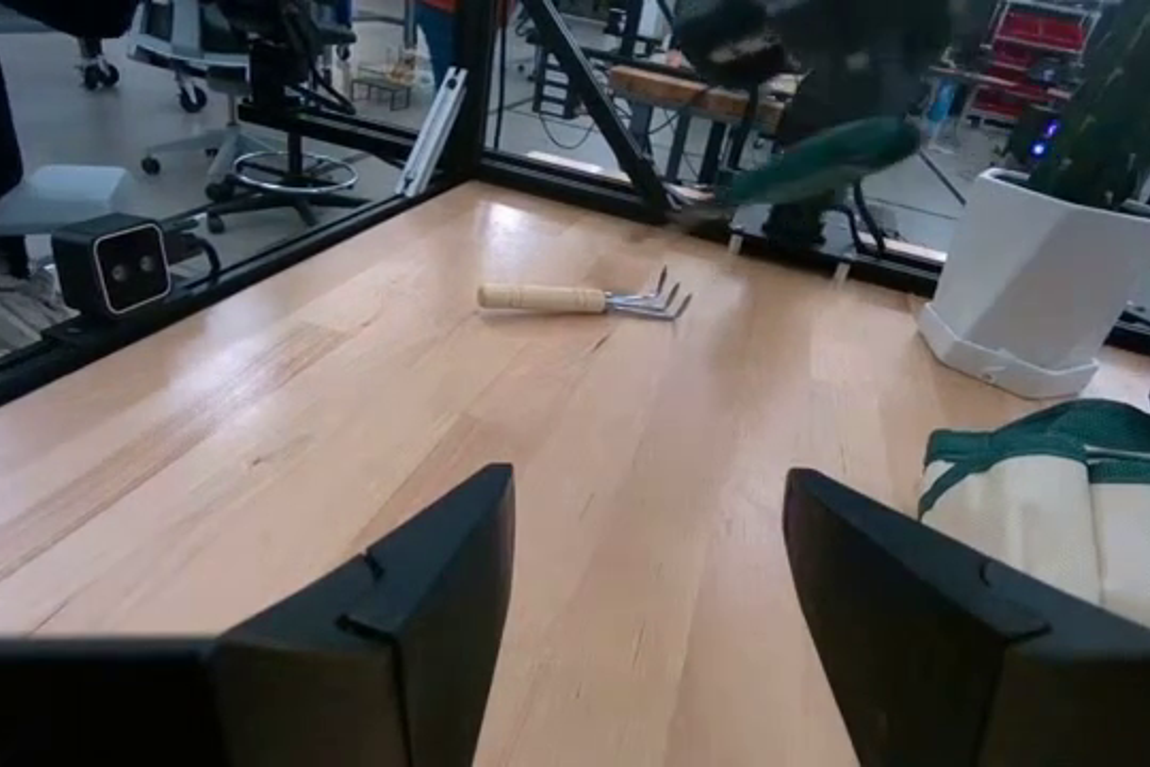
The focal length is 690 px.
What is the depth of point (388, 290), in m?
0.49
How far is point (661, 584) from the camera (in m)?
0.29
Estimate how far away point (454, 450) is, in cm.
34.6
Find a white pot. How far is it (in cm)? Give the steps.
Position in the image: (1048, 258)
Edge pixels: (1005, 387), (1079, 205)
Apparent size = sqrt((1079 - 1005)^2 + (387 - 205)^2) = 196 px
True size ≈ 13.7 cm
Distance = focal length * true size / apparent size = 690 * 13.7 / 196 = 48.2 cm
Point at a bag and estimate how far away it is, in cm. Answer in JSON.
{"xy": [1114, 497], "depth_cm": 22.7}
